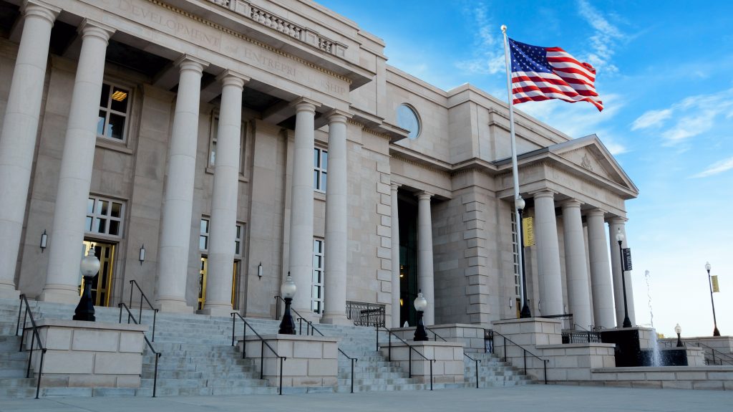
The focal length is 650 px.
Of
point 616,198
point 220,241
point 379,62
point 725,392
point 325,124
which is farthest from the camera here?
point 616,198

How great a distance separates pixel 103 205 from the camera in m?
23.4

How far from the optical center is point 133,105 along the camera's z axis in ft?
81.3

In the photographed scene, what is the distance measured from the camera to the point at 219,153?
75.8 feet

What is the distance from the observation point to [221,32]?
77.4ft

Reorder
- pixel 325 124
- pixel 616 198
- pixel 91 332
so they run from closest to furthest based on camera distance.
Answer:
pixel 91 332, pixel 325 124, pixel 616 198

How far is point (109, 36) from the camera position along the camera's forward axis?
68.8 ft

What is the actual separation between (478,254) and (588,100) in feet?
35.6

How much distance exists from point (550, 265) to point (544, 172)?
17.3 ft

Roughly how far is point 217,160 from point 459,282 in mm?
19172

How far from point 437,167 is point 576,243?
9309 mm

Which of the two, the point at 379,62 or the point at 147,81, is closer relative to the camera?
the point at 147,81

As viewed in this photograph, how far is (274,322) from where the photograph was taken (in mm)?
22125

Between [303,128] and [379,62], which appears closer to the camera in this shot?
[303,128]

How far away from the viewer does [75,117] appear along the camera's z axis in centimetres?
1952

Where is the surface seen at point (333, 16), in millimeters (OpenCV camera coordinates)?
(-1650, -9366, 32094)

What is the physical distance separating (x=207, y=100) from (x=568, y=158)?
22.0 m

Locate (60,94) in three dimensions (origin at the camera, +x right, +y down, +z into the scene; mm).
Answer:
(-10840, -3956, 22938)

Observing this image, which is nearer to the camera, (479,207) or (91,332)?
(91,332)

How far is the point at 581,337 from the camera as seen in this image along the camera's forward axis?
28.8 metres

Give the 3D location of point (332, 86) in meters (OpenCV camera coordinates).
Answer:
(-1.42, -4.98, 27.00)

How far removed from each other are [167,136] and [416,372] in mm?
13469

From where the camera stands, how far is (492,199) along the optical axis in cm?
3912
